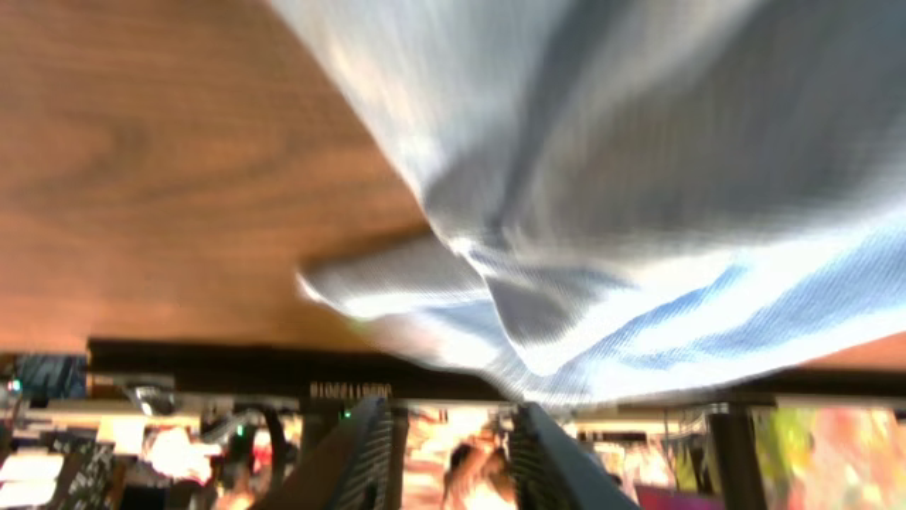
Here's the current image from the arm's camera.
Operator: How far do the fingertips need to slide left or right to match up with the light blue garment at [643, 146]?
Robot: 1.3 inches to the right
Operator: Along the gripper's pointing direction, would the light blue garment lie beyond a 0.8 inches advance? Yes or no?
Robot: No
